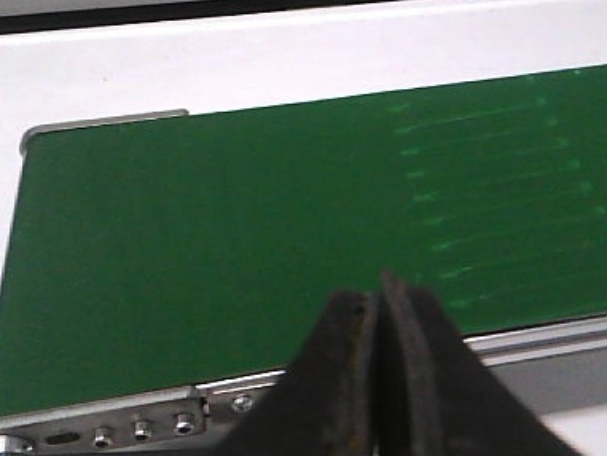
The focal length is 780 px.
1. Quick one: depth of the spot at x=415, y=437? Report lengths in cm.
~8.0 cm
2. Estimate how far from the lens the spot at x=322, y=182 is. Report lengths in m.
~0.358 m
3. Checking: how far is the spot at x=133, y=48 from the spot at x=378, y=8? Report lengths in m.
~0.177 m
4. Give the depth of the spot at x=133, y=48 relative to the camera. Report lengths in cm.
~54.7 cm
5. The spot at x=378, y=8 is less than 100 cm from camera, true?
Yes
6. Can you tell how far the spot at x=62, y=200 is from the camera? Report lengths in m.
~0.362 m
